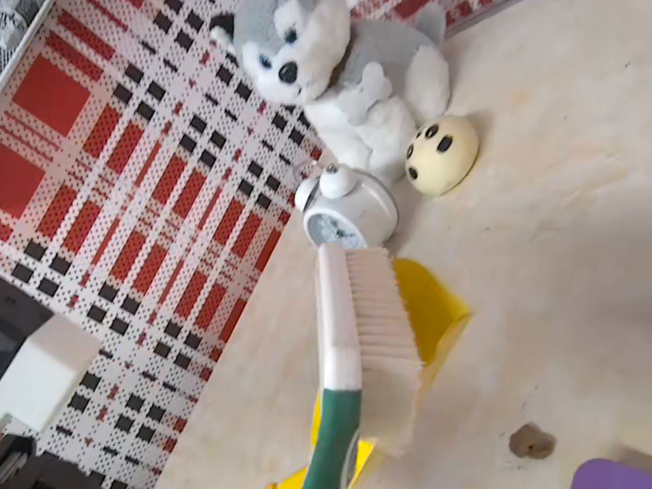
Operator: Which of these two is further from the camera: the point at <618, 281>, the point at <315, 101>?
Robot: the point at <315, 101>
Operator: whats closer to the camera the point at <87, 404> or the point at <495, 117>
Robot: the point at <495, 117>
Operator: What's the range from the camera to the point at <476, 486> in centimetres?
Robot: approx. 32.3 centimetres
Operator: Depth of the point at <430, 103> from the viewer in centimetres?
Robot: approx. 59.9 centimetres
Operator: camera to the point at <516, 159> distance pls
Use centimetres.
Robot: approx. 47.2 centimetres
